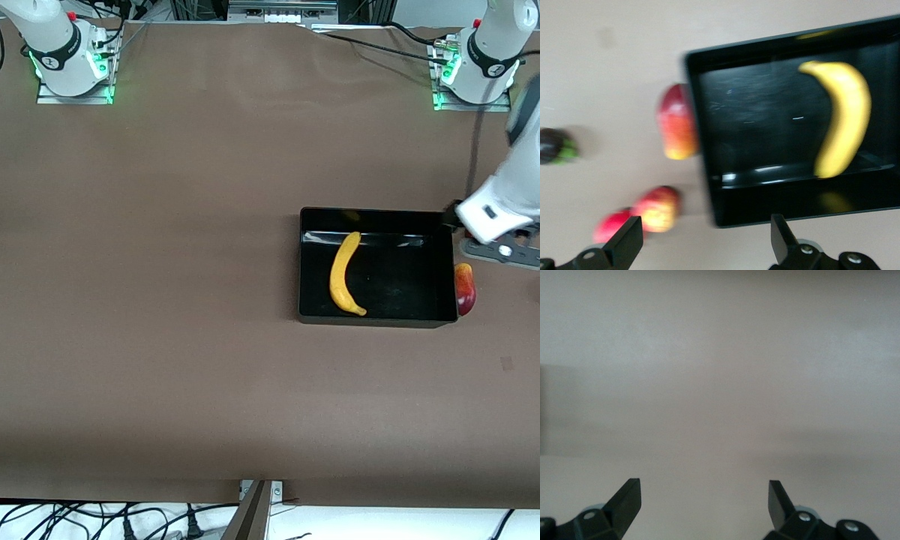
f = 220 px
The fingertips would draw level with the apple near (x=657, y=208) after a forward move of 18.1 centimeters.
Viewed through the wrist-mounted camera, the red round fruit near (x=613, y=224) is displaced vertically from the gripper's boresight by 10.3 centimeters down.
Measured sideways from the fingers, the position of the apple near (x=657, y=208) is 9.4 centimeters left.
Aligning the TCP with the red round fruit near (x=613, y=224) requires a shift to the left.
